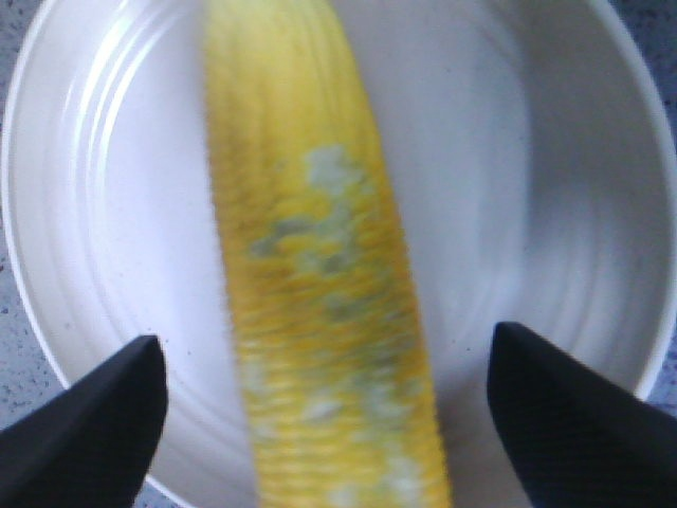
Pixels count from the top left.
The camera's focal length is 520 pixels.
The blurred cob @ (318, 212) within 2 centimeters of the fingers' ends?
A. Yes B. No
B
